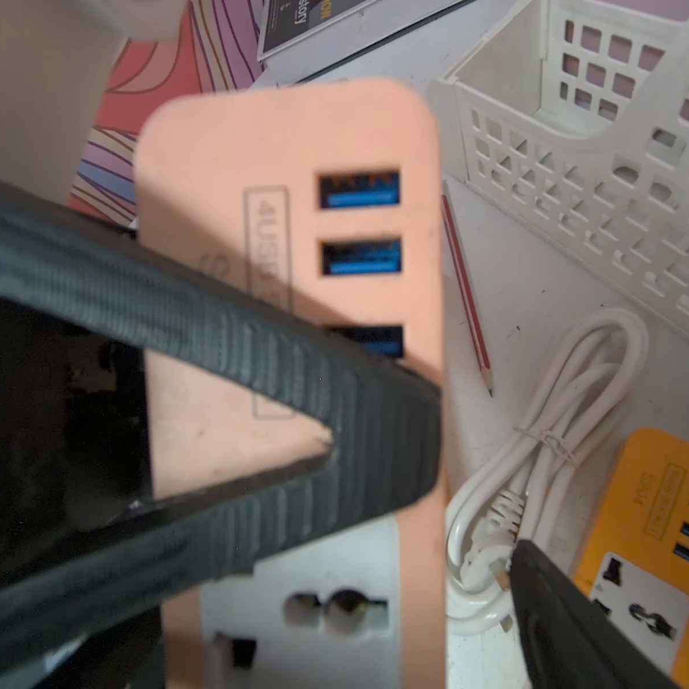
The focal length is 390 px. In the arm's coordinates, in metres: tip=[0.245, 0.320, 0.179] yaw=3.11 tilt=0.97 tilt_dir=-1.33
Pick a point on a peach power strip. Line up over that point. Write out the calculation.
Peach power strip: pixel (288, 136)
Where the gripper would land: (359, 564)
Error right in the picture ~ 0.010 m, after correcting for the viewing angle (in raw pixels, the point is left of the landing spot)
Error up in the picture ~ 0.061 m
Picture right, in the arm's axes = (cos(yaw), sin(yaw)) = (cos(3.11), sin(3.11)) = (-1.000, 0.032)
Picture up, in the arm's axes = (-sin(yaw), cos(yaw)) = (-0.032, -1.000)
Move = error right * picture right + error up * picture up = 0.010 * (-1.000, 0.032) + 0.061 * (-0.032, -1.000) = (-0.012, -0.061) m
Goal = tip + move = (0.245, 0.320) + (-0.012, -0.061) = (0.233, 0.259) m
Distance to move = sqrt((-0.012)**2 + (-0.061)**2) = 0.062 m
Lined up before moving (within 0.02 m)? 0.062 >= 0.02, so no
